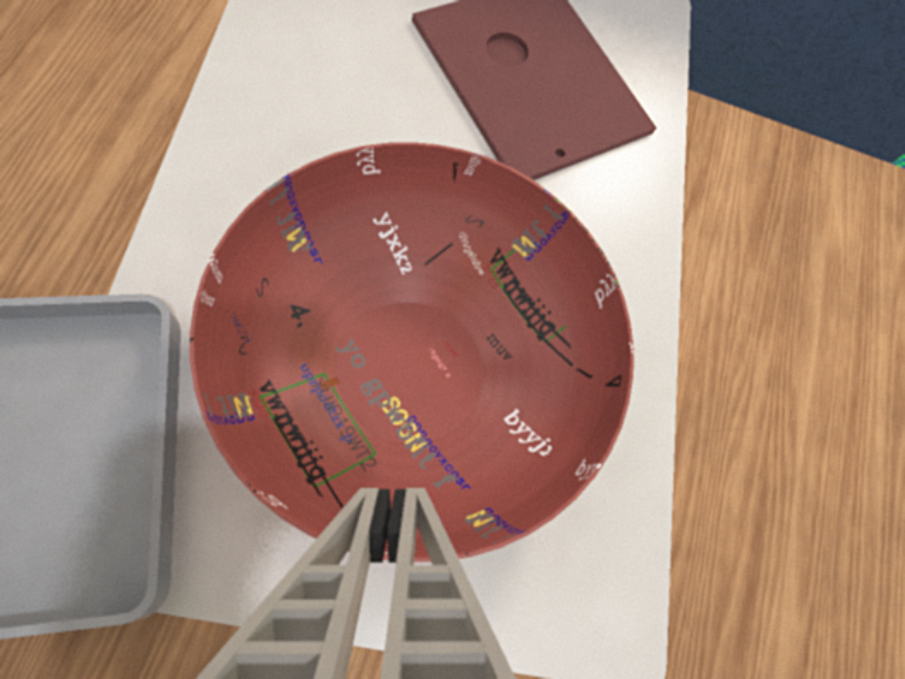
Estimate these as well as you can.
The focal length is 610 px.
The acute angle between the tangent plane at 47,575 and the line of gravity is 90 degrees.
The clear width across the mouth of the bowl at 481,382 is 22.5 cm.
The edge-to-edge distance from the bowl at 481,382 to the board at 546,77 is 6.7 cm.
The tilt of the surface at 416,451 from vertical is 62 degrees.
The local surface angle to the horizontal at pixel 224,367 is 61 degrees.
